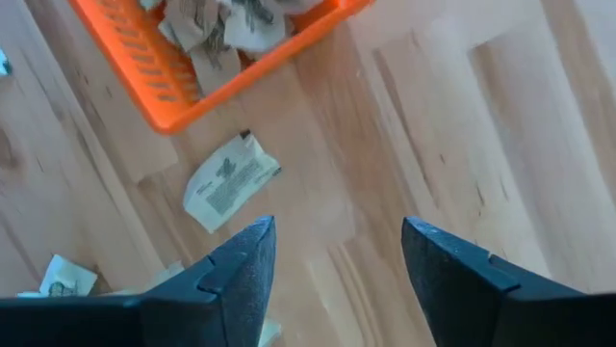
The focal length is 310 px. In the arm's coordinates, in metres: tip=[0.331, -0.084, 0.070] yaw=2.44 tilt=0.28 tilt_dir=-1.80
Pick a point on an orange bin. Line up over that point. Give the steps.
Orange bin: pixel (150, 64)
Where the gripper would land: (347, 191)
Gap right in the image ≈ -0.094 m
Gap up in the image ≈ 0.067 m
Image right, in the arm's axes = (cos(yaw), sin(yaw)) = (cos(2.44), sin(2.44)) = (-0.764, 0.645)
Image up, in the arm's axes = (-sin(yaw), cos(yaw)) = (-0.645, -0.764)
Move = gap right × image right + gap up × image up = -0.094 × (-0.764, 0.645) + 0.067 × (-0.645, -0.764) = (0.029, -0.112) m
Goal = tip + move = (0.331, -0.084) + (0.029, -0.112) = (0.360, -0.196) m
Length of the move = √(0.029² + (-0.112)²) = 0.116 m
Lined up to begin with (within 0.02 m)? 0.116 ≥ 0.02, so no
